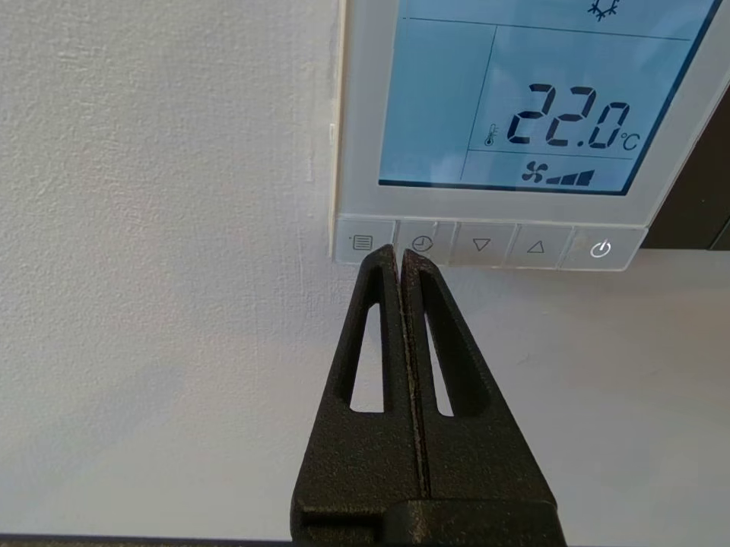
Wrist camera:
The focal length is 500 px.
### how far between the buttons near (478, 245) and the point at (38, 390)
16.0 cm

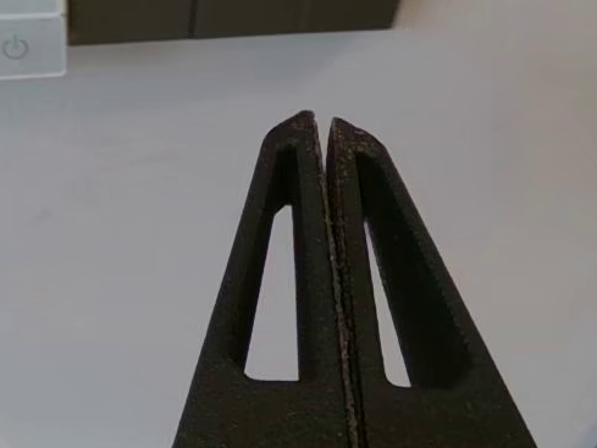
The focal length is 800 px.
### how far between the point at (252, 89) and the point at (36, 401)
13.8 cm

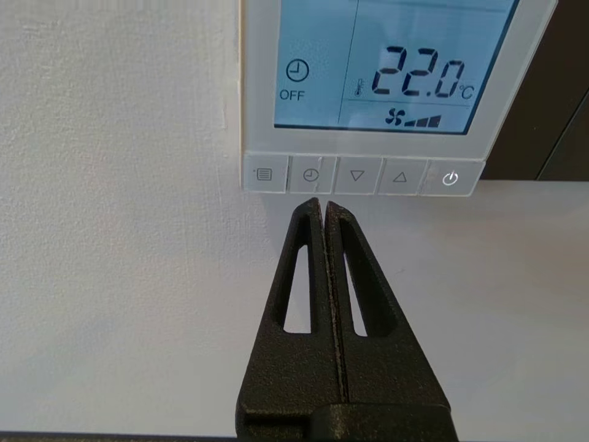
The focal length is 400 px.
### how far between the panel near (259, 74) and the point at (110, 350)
16.3 cm

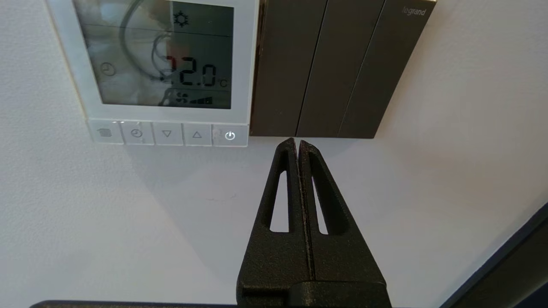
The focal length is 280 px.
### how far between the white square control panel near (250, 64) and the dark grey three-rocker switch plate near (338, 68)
4.9 cm

